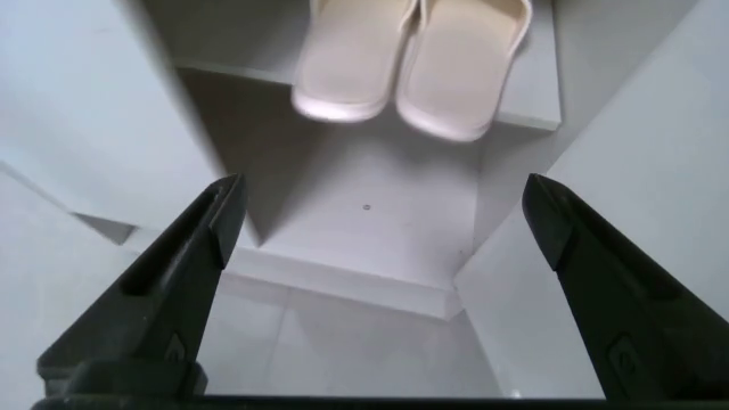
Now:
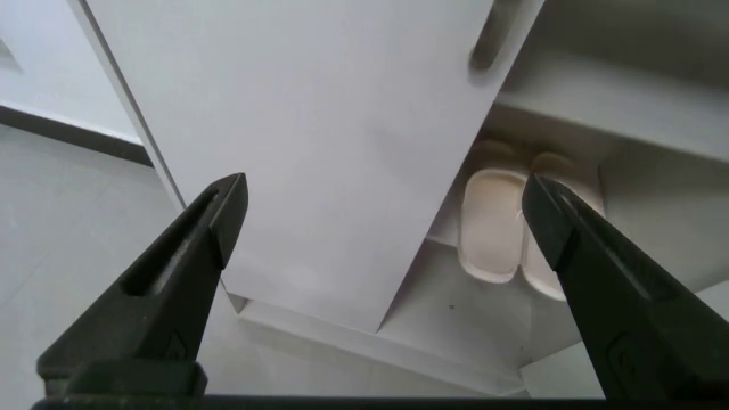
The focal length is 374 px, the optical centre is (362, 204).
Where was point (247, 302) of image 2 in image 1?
[132, 230]
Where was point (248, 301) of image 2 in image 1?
[134, 229]
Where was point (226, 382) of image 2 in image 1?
hidden
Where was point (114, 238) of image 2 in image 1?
out of view
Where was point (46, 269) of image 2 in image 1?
out of view
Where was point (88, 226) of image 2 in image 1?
out of view
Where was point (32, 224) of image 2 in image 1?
out of view
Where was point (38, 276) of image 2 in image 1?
out of view
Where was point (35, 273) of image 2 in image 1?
out of view
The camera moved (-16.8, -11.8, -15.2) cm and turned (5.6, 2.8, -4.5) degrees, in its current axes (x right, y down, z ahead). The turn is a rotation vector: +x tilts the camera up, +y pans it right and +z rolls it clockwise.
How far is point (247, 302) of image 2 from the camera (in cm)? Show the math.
Match in image 1: (132, 230)
Lens distortion: small
Without the rotation = (132, 230) rotated by (-5.6, -2.8, 4.5) degrees = (101, 249)
Disparity in x = 101 − 247 = -146 px
Pixels from centre = 101 − 362 = -261 px
Depth = (focal length × move right − pixels from centre × move ahead) / disparity = (374 × (-16.8) − (-261) × (-15.2)) / (-146) = (-6283.2 − 3967.2) / (-146) = -10250.4 / (-146) = 70.2 cm
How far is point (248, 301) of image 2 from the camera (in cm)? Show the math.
Match in image 1: (134, 229)
Lens distortion: small
Without the rotation = (134, 229) rotated by (-5.6, -2.8, 4.5) degrees = (103, 248)
Disparity in x = 103 − 248 = -145 px
Pixels from centre = 103 − 362 = -259 px
Depth = (focal length × move right − pixels from centre × move ahead) / disparity = (374 × (-16.8) − (-259) × (-15.2)) / (-145) = (-6283.2 − 3936.8) / (-145) = -10220 / (-145) = 70.5 cm
